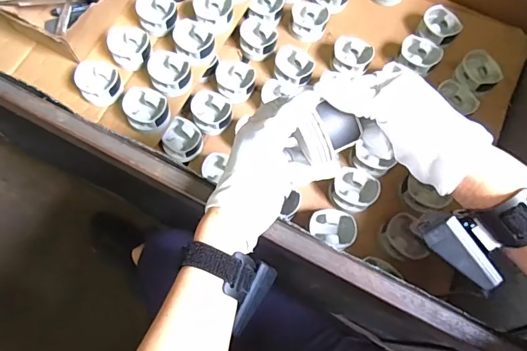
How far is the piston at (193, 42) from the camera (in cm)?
80.5
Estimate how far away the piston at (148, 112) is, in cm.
75.3
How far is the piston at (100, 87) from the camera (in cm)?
77.5
